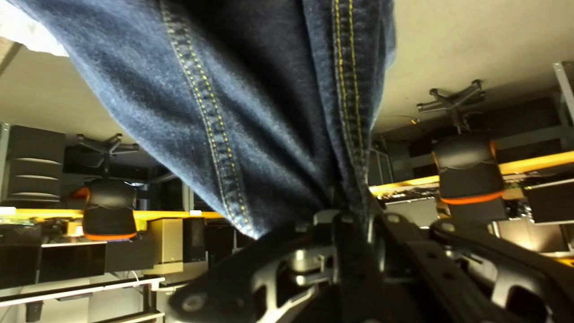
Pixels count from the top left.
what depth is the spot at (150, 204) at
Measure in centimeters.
It's roughly 455.2 cm from the lens.
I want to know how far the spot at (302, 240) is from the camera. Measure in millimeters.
About 114 mm from the camera.
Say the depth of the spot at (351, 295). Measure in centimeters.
Depth: 7.9 cm.
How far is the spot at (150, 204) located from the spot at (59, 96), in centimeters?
It's about 215.9 cm.
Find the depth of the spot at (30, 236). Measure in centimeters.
It's roughly 320.8 cm from the lens.
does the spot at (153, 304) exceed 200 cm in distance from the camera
Yes.
